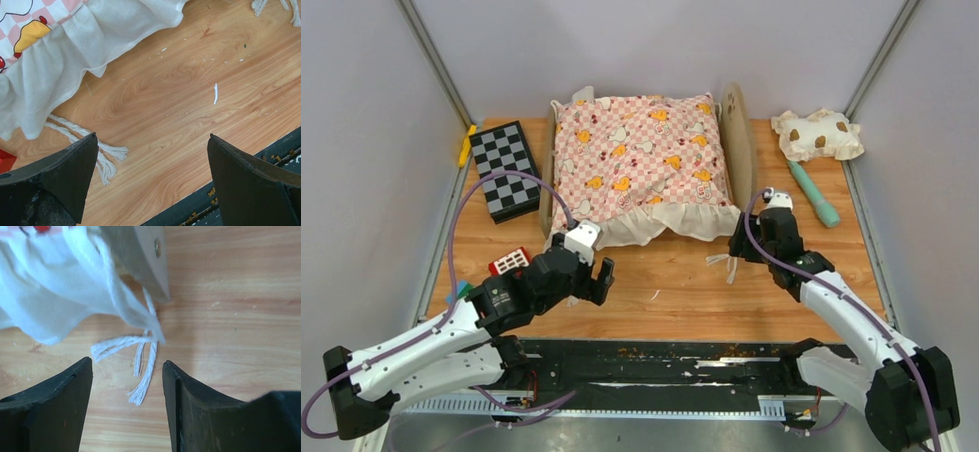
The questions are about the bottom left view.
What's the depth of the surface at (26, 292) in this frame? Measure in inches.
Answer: 5.1 in.
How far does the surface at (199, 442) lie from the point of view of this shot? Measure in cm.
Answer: 6.7 cm.
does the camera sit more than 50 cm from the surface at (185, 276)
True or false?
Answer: False.
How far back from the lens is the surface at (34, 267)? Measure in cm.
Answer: 12.3 cm.
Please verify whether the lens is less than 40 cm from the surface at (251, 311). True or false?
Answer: True.
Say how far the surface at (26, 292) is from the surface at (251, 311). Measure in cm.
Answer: 21.0 cm.
